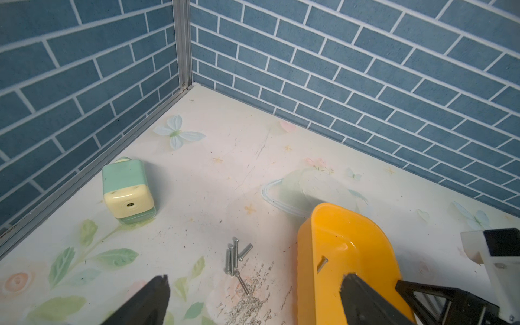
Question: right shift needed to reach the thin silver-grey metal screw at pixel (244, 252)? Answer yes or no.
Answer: No

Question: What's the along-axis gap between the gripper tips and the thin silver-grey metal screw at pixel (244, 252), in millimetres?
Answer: 163 mm

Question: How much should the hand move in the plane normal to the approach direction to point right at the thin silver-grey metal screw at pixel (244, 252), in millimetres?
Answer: Left by 16 mm; down by 168 mm

